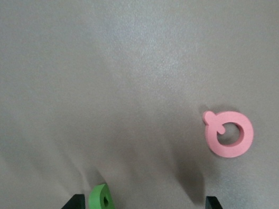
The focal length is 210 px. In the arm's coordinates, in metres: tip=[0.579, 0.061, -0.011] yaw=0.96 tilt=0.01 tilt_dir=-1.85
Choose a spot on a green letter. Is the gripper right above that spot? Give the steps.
Green letter: at (104, 207)
Spot straight below the gripper: (145, 205)
Error right in the image: about -0.027 m
Error up in the image: about 0.008 m
Image right, in the arm's axes = (cos(yaw), sin(yaw)) = (cos(0.96), sin(0.96)) = (0.574, 0.819)
Image up, in the arm's axes = (-sin(yaw), cos(yaw)) = (-0.819, 0.574)
Move = error right * image right + error up * image up = -0.027 * (0.574, 0.819) + 0.008 * (-0.819, 0.574) = (-0.022, -0.018) m
Target = tip + move = (0.579, 0.061) + (-0.022, -0.018) = (0.557, 0.043) m
Distance to move = sqrt((-0.022)^2 + (-0.018)^2) = 0.028 m
Lined up (within 0.02 m)? 0.028 >= 0.02, so no
